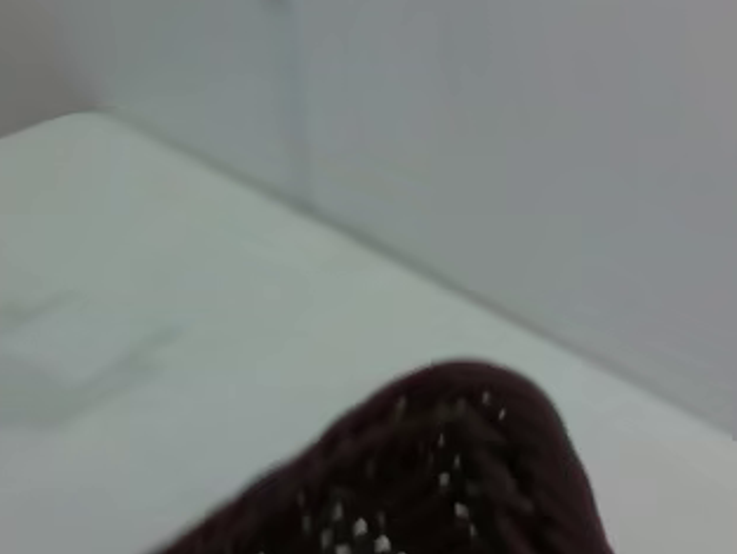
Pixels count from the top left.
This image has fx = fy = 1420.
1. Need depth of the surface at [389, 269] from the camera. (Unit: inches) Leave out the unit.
29.2
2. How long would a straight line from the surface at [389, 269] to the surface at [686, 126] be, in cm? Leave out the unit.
24.0
